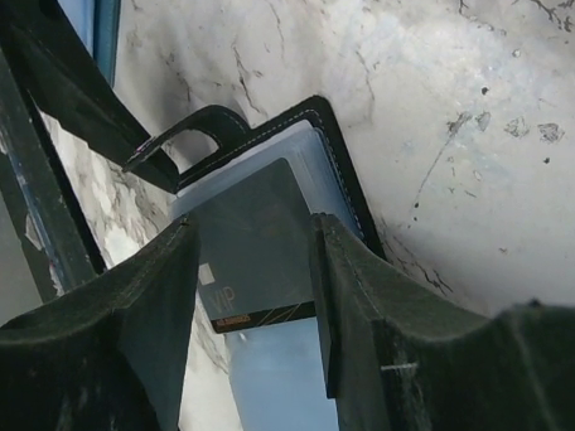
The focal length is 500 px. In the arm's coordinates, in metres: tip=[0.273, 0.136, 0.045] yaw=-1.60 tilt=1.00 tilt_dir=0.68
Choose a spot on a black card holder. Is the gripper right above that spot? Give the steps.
Black card holder: at (220, 122)
Going straight down, the gripper lands at: (303, 212)
Gap right in the image ≈ -0.055 m
Gap up in the image ≈ 0.025 m
Image right, in the arm's axes = (cos(yaw), sin(yaw)) = (cos(-1.60), sin(-1.60)) = (-0.029, -1.000)
Image up, in the arm's axes = (-sin(yaw), cos(yaw)) = (1.000, -0.029)
Move = gap right · image right + gap up · image up = -0.055 · (-0.029, -1.000) + 0.025 · (1.000, -0.029) = (0.027, 0.054) m
Goal = tip + move = (0.273, 0.136) + (0.027, 0.054) = (0.300, 0.190) m
Length of the move = √(0.027² + 0.054²) = 0.060 m
Lined up (within 0.02 m)? 0.060 ≥ 0.02, so no
